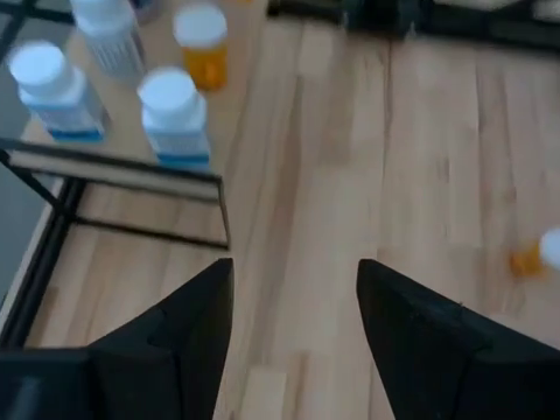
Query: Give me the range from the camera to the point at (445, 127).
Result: It's 56.3 cm away.
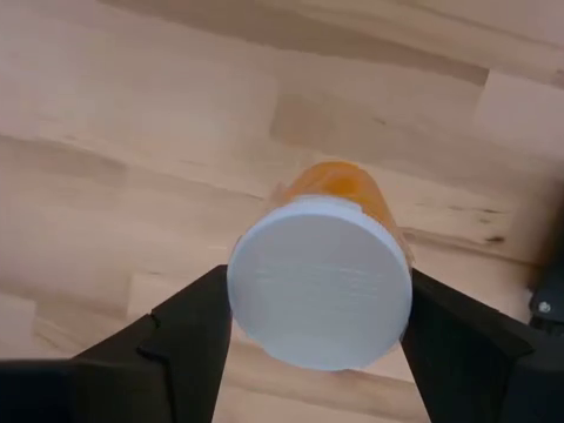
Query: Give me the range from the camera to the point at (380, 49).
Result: It's 28.6 cm away.
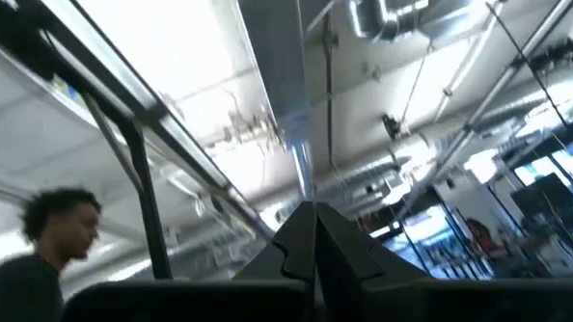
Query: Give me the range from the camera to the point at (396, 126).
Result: It's 368.7 cm away.
